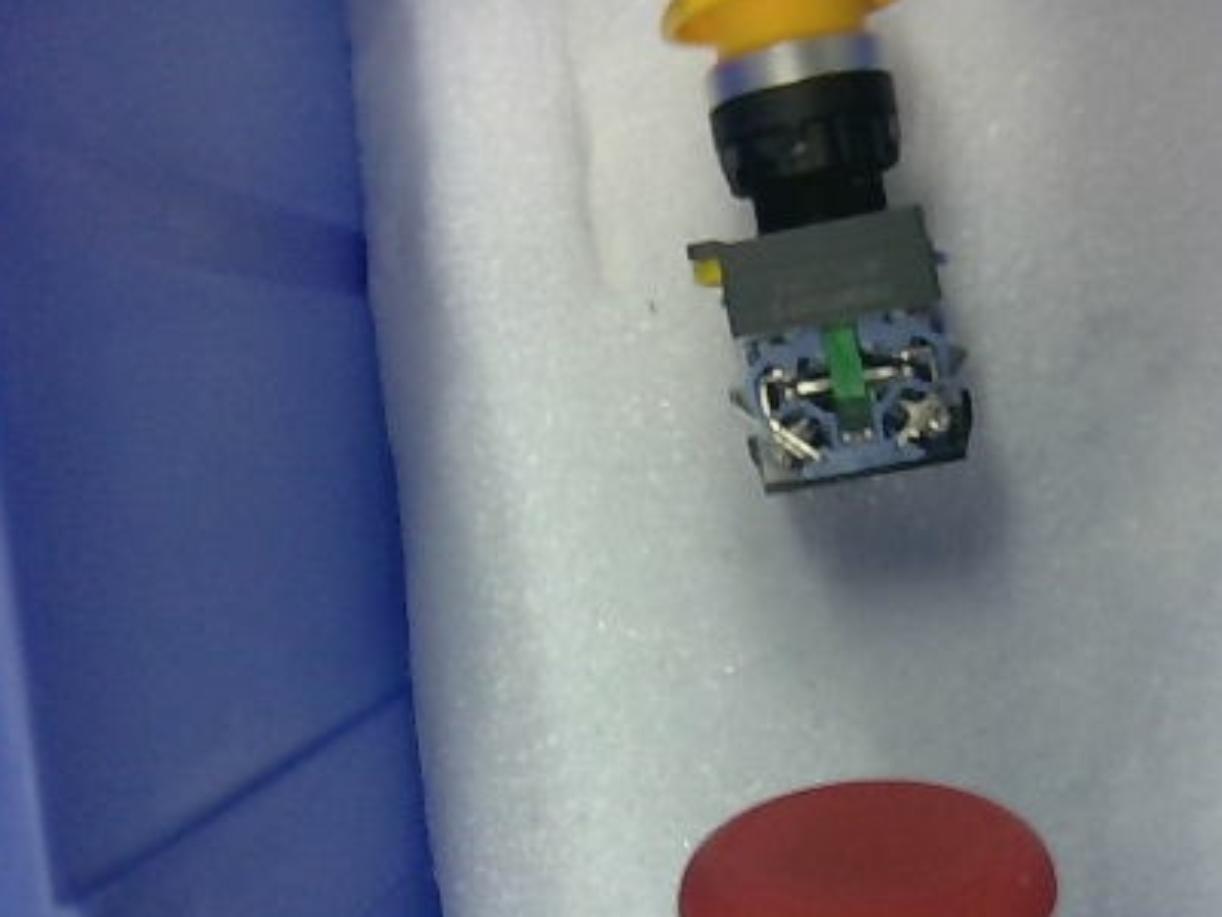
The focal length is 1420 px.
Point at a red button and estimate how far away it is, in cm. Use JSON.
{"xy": [875, 894], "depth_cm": 13.5}
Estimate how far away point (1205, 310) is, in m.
0.244
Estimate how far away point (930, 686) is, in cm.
26.0
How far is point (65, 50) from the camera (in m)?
0.163
